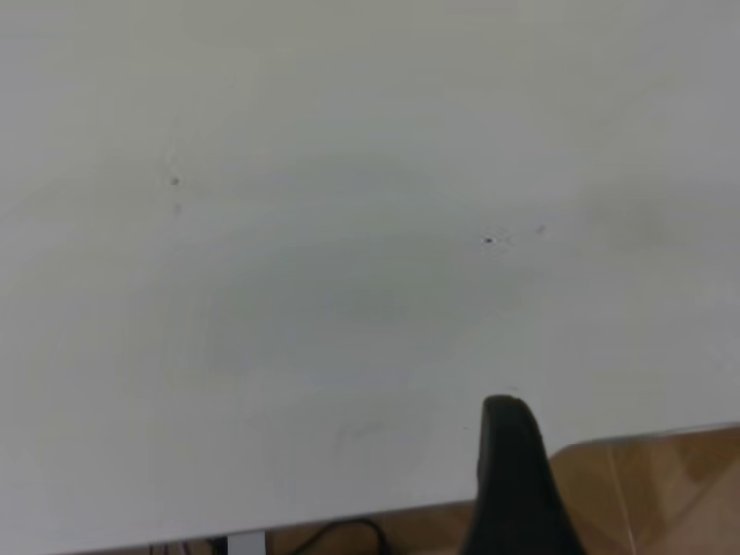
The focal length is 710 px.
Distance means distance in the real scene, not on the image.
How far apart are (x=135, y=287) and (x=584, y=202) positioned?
298mm

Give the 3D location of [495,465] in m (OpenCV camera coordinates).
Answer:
(0.017, 0.025, 0.101)

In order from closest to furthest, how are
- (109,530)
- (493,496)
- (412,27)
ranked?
1. (493,496)
2. (109,530)
3. (412,27)

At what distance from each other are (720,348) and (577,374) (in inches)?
3.62

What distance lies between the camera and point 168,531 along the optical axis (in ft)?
1.251

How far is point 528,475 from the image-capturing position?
9.8 centimetres

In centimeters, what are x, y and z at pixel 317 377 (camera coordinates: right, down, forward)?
(-3.6, 5.5, 42.2)

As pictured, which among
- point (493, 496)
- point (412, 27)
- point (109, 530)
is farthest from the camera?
point (412, 27)

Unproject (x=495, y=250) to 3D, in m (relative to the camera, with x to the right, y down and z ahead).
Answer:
(0.077, -0.023, 0.463)

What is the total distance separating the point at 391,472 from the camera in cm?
39.8

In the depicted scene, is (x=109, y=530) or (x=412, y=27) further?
(x=412, y=27)

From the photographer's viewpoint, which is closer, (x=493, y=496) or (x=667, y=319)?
(x=493, y=496)

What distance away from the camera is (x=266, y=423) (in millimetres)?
409

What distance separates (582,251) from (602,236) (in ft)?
0.064

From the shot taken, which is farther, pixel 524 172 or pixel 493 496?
pixel 524 172

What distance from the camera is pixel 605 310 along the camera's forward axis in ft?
1.465

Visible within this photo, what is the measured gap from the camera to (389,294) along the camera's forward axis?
0.447 m

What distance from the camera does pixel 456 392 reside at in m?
0.420

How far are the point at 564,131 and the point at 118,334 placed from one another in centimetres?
32.9

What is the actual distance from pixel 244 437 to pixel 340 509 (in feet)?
0.223

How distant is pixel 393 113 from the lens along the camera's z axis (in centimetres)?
50.2

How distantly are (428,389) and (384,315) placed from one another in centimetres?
5.4

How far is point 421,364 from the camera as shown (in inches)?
16.81
